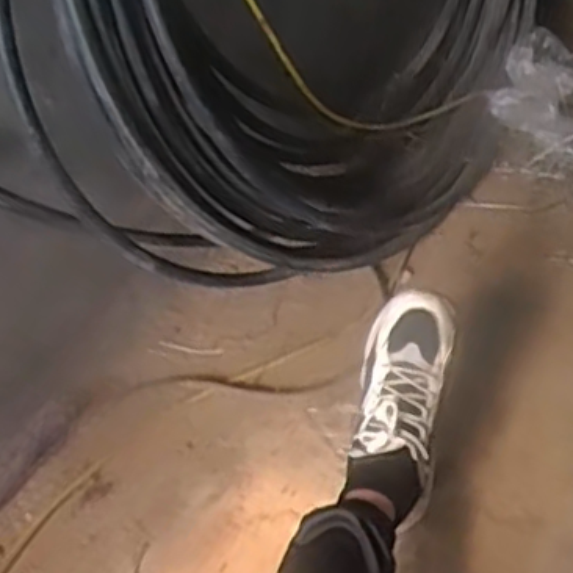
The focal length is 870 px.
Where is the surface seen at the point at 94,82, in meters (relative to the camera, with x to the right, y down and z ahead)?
(-0.189, -0.205, 0.884)

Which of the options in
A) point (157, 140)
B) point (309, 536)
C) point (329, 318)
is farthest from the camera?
point (329, 318)

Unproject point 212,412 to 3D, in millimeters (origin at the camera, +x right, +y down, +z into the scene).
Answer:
(-87, 152, 1127)

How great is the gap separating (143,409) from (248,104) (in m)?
0.410

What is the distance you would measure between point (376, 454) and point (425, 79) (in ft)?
2.364

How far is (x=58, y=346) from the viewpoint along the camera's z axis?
1122 millimetres

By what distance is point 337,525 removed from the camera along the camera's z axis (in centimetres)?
83.5

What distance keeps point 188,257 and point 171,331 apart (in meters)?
0.102

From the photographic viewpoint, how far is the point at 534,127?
1.353 m

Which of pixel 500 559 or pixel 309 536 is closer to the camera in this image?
pixel 309 536

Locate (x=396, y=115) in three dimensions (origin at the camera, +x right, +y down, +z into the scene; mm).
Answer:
(177, -275, 1372)

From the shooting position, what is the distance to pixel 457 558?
3.153 feet

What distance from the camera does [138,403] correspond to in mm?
1149

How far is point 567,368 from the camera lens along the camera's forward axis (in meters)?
1.092

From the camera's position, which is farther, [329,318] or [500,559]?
[329,318]

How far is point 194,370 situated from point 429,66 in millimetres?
617

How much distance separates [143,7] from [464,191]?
622 millimetres

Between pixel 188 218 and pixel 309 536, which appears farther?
pixel 188 218

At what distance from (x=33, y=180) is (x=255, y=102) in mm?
344

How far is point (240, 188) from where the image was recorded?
1.041 metres

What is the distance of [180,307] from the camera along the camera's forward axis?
1.234 m

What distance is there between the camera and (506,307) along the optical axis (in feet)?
3.844

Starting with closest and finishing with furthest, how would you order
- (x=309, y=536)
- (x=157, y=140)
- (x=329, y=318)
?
1. (x=309, y=536)
2. (x=157, y=140)
3. (x=329, y=318)
